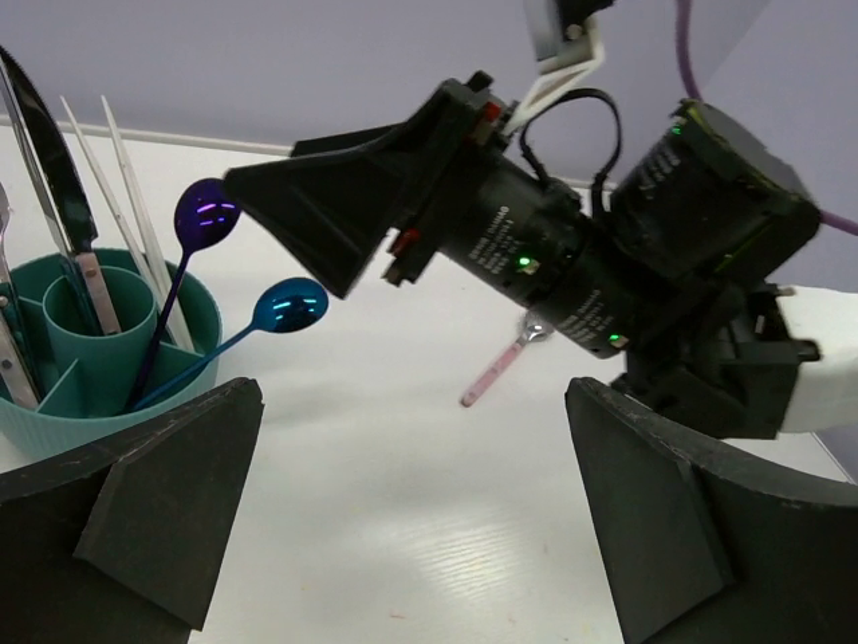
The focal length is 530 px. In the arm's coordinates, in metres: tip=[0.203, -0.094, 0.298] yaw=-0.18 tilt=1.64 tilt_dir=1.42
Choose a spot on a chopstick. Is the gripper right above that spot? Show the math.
Chopstick: pixel (180, 332)
Where the gripper would land: (275, 635)
Error right in the picture ≈ -0.116 m
Error up in the picture ≈ 0.180 m
Picture right, in the arm's axes = (cos(yaw), sin(yaw)) = (cos(-0.18), sin(-0.18)) = (0.984, -0.179)
Picture up, in the arm's axes = (-sin(yaw), cos(yaw)) = (0.179, 0.984)
Move = error right × picture right + error up × picture up = -0.116 × (0.984, -0.179) + 0.180 × (0.179, 0.984) = (-0.082, 0.198) m
New position = tip + move = (0.203, -0.094) + (-0.082, 0.198) = (0.121, 0.104) m
Length of the move = √((-0.082)² + 0.198²) = 0.214 m
Lined up (within 0.02 m)? 0.214 ≥ 0.02, so no
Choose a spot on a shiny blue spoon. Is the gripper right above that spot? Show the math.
Shiny blue spoon: pixel (292, 305)
Where the gripper would land: (275, 635)
Error right in the picture ≈ -0.040 m, ignoring height (the point only appears right of the landing spot because of the viewpoint)
Error up in the picture ≈ 0.175 m
Picture right, in the arm's axes = (cos(yaw), sin(yaw)) = (cos(-0.18), sin(-0.18)) = (0.984, -0.179)
Picture up, in the arm's axes = (-sin(yaw), cos(yaw)) = (0.179, 0.984)
Move = error right × picture right + error up × picture up = -0.040 × (0.984, -0.179) + 0.175 × (0.179, 0.984) = (-0.008, 0.179) m
New position = tip + move = (0.203, -0.094) + (-0.008, 0.179) = (0.195, 0.085) m
Length of the move = √((-0.008)² + 0.179²) = 0.179 m
Lined up (within 0.02 m)? 0.179 ≥ 0.02, so no
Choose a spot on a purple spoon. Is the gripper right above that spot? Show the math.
Purple spoon: pixel (207, 215)
Where the gripper would land: (275, 635)
Error right in the picture ≈ -0.110 m
Error up in the picture ≈ 0.216 m
Picture right, in the arm's axes = (cos(yaw), sin(yaw)) = (cos(-0.18), sin(-0.18)) = (0.984, -0.179)
Picture up, in the arm's axes = (-sin(yaw), cos(yaw)) = (0.179, 0.984)
Move = error right × picture right + error up × picture up = -0.110 × (0.984, -0.179) + 0.216 × (0.179, 0.984) = (-0.070, 0.232) m
New position = tip + move = (0.203, -0.094) + (-0.070, 0.232) = (0.133, 0.138) m
Length of the move = √((-0.070)² + 0.232²) = 0.242 m
Lined up (within 0.02 m)? 0.242 ≥ 0.02, so no
